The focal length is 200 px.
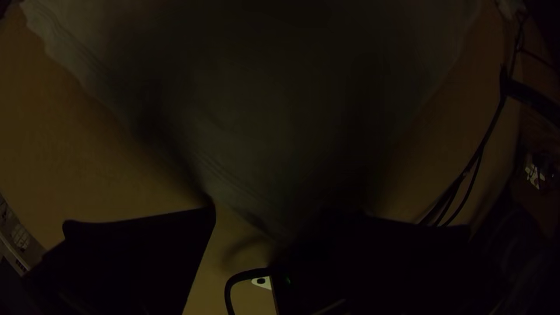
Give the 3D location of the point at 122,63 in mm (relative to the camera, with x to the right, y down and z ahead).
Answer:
(-68, -46, 69)

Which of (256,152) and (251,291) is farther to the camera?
(251,291)

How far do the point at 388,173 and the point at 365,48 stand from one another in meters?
0.085

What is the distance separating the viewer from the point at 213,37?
0.073 metres

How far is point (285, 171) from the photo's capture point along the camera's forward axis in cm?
10.7

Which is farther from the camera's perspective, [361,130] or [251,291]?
[251,291]

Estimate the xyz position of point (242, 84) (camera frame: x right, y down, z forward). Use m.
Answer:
(-0.011, -0.033, 0.085)

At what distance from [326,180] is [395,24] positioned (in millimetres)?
105

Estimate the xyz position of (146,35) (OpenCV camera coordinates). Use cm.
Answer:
(-5.5, -5.6, 6.6)

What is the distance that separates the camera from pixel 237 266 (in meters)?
0.138

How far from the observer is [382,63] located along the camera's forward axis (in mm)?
89

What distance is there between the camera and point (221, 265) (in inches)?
5.32

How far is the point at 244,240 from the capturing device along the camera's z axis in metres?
0.126

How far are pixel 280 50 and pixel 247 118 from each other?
0.035 metres

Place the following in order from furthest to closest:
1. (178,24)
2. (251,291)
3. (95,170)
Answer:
1. (251,291)
2. (95,170)
3. (178,24)

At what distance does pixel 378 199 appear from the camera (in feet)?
0.431

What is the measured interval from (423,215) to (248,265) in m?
0.183

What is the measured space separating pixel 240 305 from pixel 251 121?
0.578 feet

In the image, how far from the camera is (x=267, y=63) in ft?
0.269

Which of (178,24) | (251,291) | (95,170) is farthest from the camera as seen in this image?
(251,291)

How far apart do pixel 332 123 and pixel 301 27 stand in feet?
0.167

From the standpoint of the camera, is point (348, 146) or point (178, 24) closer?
point (178, 24)

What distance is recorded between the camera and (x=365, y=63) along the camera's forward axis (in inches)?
3.46
